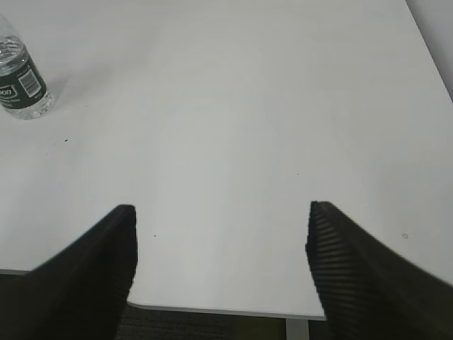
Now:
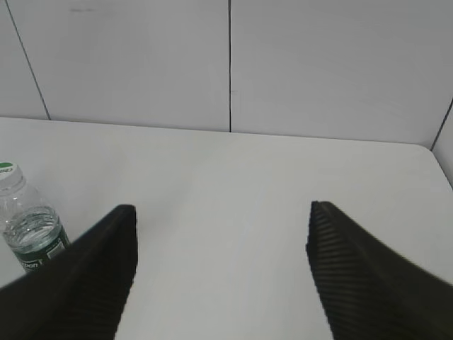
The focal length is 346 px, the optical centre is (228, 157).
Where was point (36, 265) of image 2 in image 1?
[9, 92]
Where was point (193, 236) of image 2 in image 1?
[167, 76]
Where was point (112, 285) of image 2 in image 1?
on the gripper
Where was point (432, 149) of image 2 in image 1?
out of view
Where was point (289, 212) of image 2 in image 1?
[262, 55]
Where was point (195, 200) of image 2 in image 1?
[168, 46]
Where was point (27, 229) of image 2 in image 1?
out of view
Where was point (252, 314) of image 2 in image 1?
[224, 136]
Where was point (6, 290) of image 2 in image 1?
on the gripper
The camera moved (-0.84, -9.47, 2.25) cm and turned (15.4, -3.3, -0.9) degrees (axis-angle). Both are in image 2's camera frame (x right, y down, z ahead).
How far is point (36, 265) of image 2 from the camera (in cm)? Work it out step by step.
Same point in image 1: (9, 92)
Lens distortion: small
Without the rotation = (9, 92) rotated by (-15.4, 3.3, 0.9) degrees = (39, 183)
Parallax in y = 183 - 265 = -82 px
Pixels from centre = 183 - 157 = 26 px
Depth = (focal length · move down - pixels from centre · move ahead) / parallax = (346 · (-9.47) - 26 · 2.25) / (-82) = (-3276.62 - 58.5) / (-82) = -3335.12 / (-82) = 40.7 cm
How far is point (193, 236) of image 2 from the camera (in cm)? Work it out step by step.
Same point in image 1: (167, 76)
Lens distortion: small
Without the rotation = (167, 76) rotated by (-15.4, 3.3, 0.9) degrees = (189, 170)
Parallax in y = 170 - 236 = -66 px
Pixels from centre = 170 - 157 = 13 px
Depth = (focal length · move down - pixels from centre · move ahead) / parallax = (346 · (-9.47) - 13 · 2.25) / (-66) = (-3276.62 - 29.25) / (-66) = -3305.87 / (-66) = 50.1 cm
